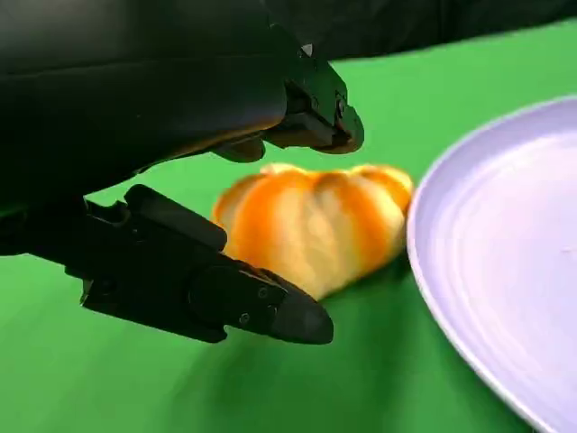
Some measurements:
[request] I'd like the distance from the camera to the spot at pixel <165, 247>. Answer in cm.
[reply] 8.9 cm.
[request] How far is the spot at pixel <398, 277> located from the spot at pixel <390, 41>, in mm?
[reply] 665 mm.
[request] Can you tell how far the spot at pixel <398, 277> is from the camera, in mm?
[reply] 166 mm.
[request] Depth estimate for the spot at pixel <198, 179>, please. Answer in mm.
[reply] 319 mm.
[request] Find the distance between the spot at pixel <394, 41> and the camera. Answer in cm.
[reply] 69.3 cm.
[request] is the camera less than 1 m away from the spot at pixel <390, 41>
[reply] Yes.
